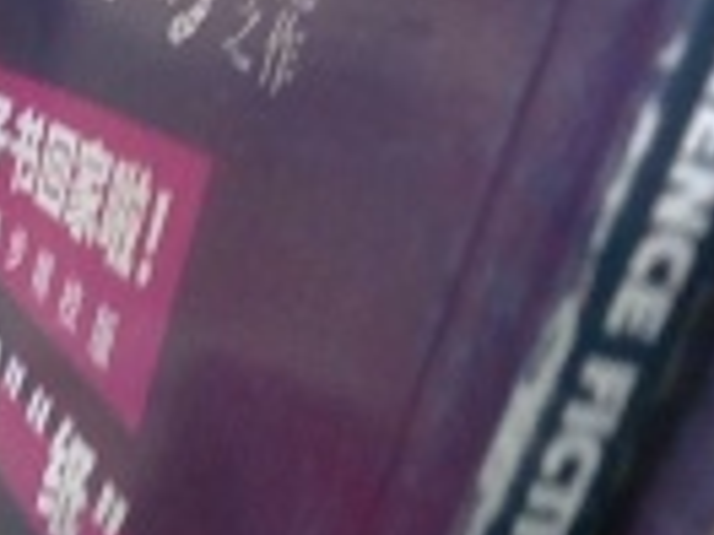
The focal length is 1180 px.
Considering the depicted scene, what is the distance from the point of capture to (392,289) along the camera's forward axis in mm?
57

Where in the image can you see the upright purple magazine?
(354, 229)

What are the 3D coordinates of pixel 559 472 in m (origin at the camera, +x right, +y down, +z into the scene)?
(0.008, 0.008, 0.049)

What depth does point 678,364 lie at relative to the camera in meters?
0.048

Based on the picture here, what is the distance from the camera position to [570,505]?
1.94 inches

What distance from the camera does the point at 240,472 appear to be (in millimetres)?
67

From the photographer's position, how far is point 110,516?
82 millimetres

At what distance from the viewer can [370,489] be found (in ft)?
0.184

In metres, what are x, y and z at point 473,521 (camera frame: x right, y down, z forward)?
(0.005, 0.010, 0.050)

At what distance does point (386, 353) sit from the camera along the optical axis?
0.185ft

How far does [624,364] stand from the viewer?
0.156 feet
